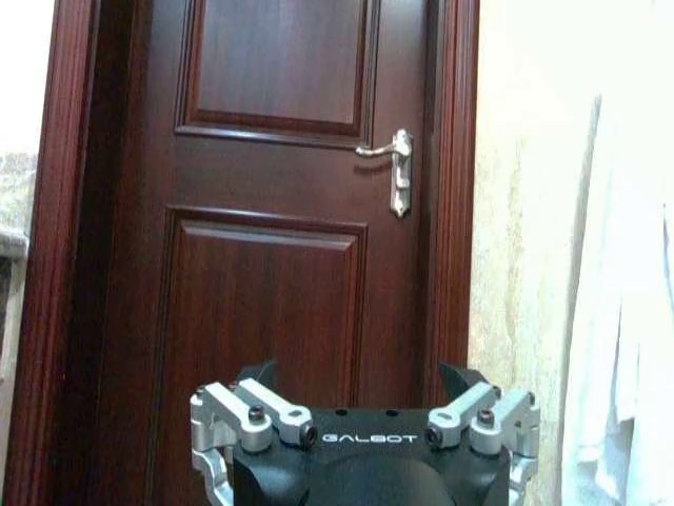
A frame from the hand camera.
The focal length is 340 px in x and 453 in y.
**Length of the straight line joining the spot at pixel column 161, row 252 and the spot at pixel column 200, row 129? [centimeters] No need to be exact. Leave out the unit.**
22

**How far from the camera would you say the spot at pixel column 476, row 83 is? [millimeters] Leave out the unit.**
647

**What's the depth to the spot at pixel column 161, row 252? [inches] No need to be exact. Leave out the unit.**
29

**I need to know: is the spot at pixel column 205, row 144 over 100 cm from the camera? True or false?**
false

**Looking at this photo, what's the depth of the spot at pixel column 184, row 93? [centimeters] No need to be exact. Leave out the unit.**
76

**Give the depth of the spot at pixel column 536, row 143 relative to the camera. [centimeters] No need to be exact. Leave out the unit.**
66

